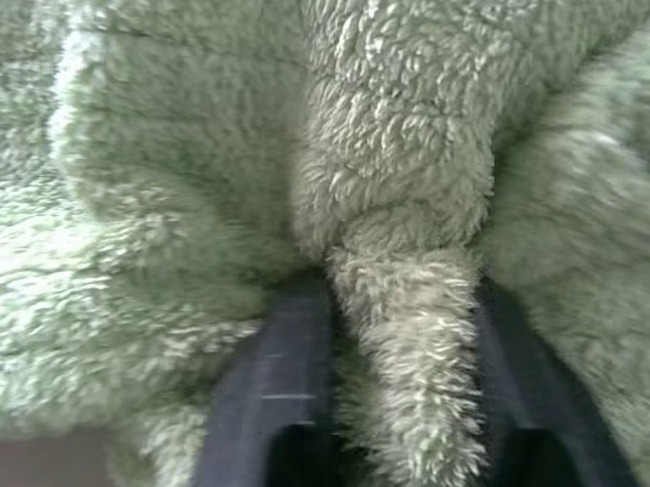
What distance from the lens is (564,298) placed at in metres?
0.078

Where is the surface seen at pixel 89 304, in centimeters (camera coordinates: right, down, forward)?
(-3.4, 0.9, 6.9)

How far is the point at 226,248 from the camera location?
8.0 cm

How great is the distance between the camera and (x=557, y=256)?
0.077 metres

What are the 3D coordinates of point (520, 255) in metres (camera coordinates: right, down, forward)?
(0.033, 0.002, 0.080)

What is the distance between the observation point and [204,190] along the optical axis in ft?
0.263

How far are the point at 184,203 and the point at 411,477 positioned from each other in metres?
0.053

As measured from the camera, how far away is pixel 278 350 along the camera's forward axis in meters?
0.069

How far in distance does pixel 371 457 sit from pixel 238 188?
0.157ft

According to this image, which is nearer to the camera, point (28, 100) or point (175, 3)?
point (175, 3)

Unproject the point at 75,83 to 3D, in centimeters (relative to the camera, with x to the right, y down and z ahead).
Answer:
(-3.5, -2.3, 6.9)

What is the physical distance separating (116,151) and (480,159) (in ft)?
0.181

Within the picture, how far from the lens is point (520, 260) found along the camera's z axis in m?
0.080

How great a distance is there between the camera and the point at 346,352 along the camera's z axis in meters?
0.075

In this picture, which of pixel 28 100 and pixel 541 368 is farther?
pixel 28 100

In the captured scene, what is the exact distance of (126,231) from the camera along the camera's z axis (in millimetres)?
72

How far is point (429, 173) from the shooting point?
7.4cm

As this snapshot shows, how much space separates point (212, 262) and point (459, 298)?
0.040 meters

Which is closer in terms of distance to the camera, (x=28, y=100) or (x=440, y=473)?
(x=440, y=473)

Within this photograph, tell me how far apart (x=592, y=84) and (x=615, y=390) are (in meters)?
0.049
